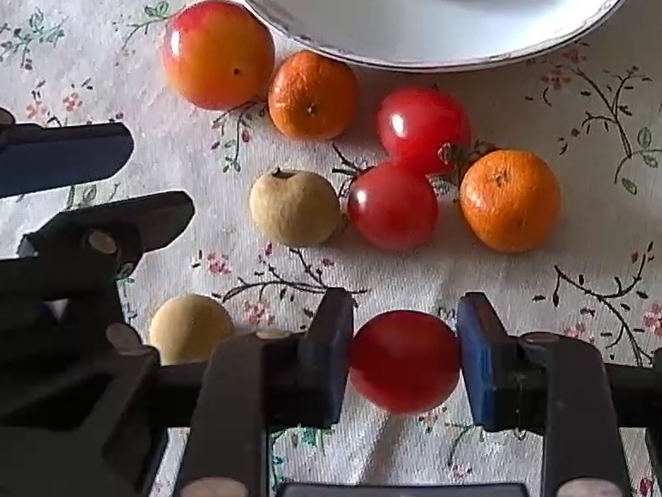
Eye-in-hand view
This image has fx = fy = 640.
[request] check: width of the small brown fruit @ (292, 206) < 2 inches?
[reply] yes
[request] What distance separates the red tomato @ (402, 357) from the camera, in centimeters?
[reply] 12.6 centimeters
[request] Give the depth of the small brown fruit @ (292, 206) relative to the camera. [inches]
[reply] 7.9 inches
